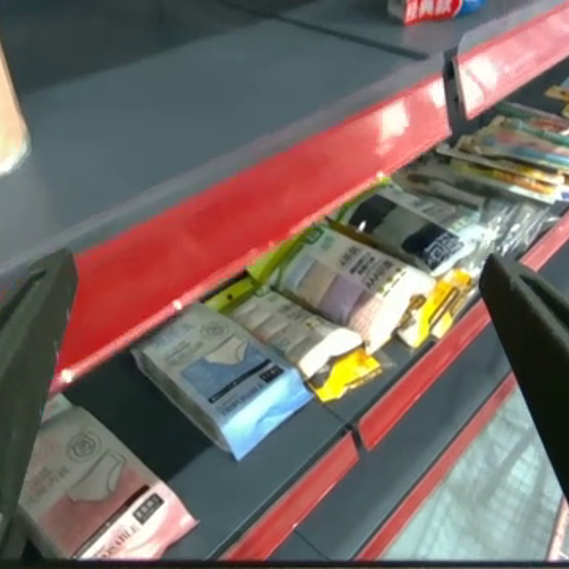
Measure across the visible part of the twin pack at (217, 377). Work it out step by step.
Physical size ≈ 12.4 cm
Opposite edges: (184, 411), (256, 340)
Size in pixels = √((256 - 184)² + (411 - 340)²) = 101 px
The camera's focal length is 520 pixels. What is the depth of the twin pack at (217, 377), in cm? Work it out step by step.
Distance = focal length × physical size / size in pixels = 520 × 12.4 / 101 = 63.8 cm
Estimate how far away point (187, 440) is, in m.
0.604
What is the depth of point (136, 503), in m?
0.504
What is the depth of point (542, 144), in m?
1.017
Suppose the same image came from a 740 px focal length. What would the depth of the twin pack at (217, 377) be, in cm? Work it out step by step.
Distance = focal length × physical size / size in pixels = 740 × 12.4 / 101 = 90.9 cm
